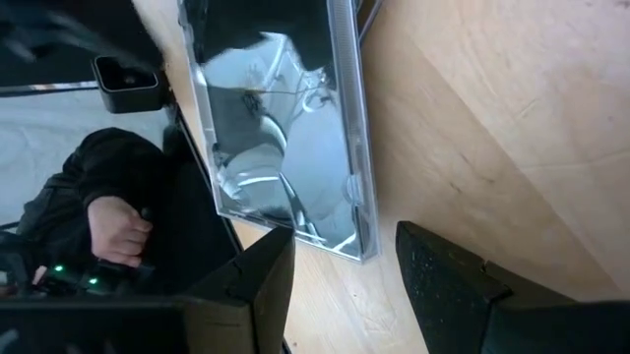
- end-effector offset to the case located at (279,85) (m; use signs: + is left and down and forward): [0.025, -0.047, 0.026]
